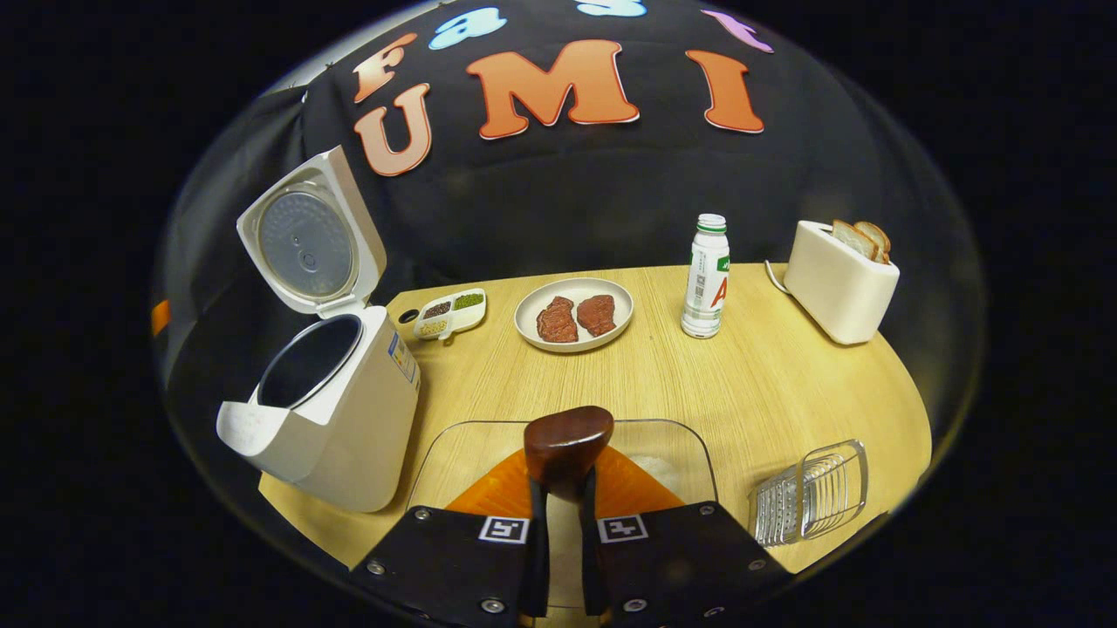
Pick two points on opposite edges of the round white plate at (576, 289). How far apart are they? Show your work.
Actual size ≈ 20.5 cm
Edge pixels: (514, 325), (633, 305)
Size in the image = √((633 − 514)² + (325 − 305)²) = 121 px
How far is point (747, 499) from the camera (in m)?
0.17
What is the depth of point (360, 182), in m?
0.62
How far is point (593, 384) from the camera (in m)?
0.35
